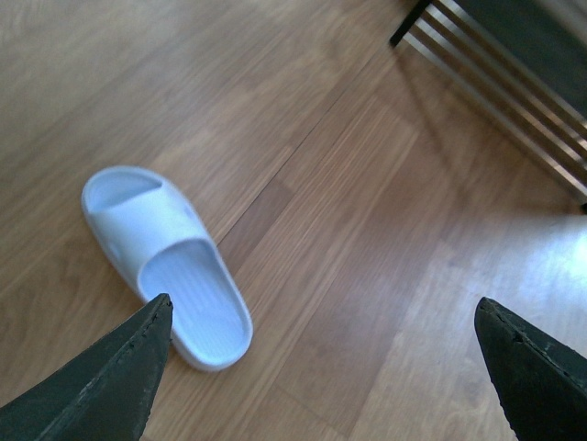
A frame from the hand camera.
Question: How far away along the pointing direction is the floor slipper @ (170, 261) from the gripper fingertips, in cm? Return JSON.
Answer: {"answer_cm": 24}

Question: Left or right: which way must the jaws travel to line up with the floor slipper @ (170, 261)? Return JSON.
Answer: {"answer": "left"}

